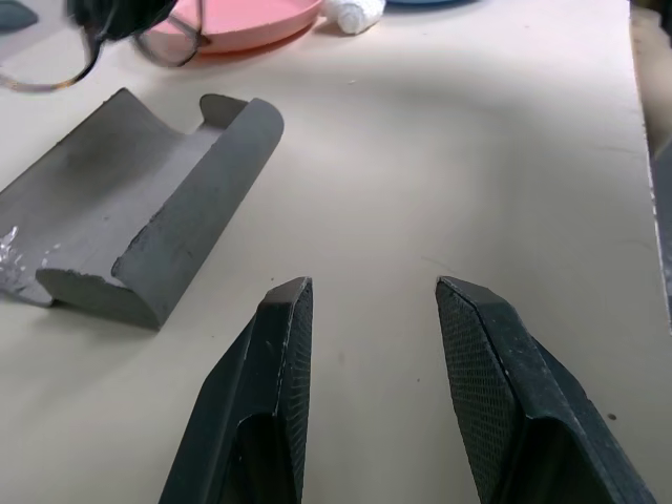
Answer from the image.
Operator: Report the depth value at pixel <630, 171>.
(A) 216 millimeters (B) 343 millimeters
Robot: (A)
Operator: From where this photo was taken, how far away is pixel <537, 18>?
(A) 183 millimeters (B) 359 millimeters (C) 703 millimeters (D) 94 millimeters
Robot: (B)
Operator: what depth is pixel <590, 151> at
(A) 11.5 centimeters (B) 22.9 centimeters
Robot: (B)
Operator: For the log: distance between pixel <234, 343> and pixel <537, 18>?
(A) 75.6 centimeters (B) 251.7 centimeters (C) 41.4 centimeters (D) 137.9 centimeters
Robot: (C)
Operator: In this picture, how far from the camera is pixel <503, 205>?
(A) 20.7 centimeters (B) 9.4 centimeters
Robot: (A)
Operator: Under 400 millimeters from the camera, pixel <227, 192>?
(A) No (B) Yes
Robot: (B)
